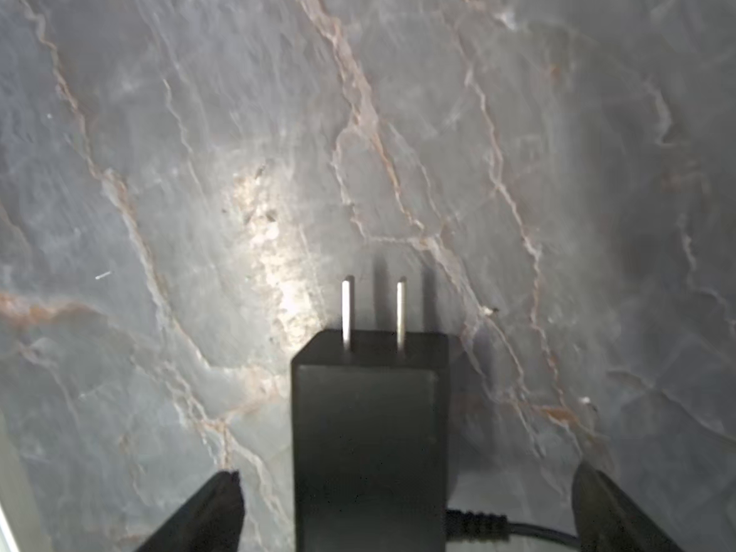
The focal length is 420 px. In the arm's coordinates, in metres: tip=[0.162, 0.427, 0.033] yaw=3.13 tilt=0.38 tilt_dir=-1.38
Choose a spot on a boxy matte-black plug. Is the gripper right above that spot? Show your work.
Boxy matte-black plug: at (369, 458)
Going straight down, the gripper lands at: (401, 495)
Error right in the picture ≈ -0.007 m
Error up in the picture ≈ 0.008 m
Picture right, in the arm's axes = (cos(yaw), sin(yaw)) = (cos(3.13), sin(3.13)) = (-1.000, 0.012)
Picture up, in the arm's axes = (-sin(yaw), cos(yaw)) = (-0.012, -1.000)
Move = error right * picture right + error up * picture up = -0.007 * (-1.000, 0.012) + 0.008 * (-0.012, -1.000) = (0.007, -0.008) m
Target = tip + move = (0.162, 0.427) + (0.007, -0.008) = (0.169, 0.419) m
Length of the move = sqrt(0.007^2 + (-0.008)^2) = 0.011 m
Lined up (within 0.02 m)? 0.011 < 0.02, so yes
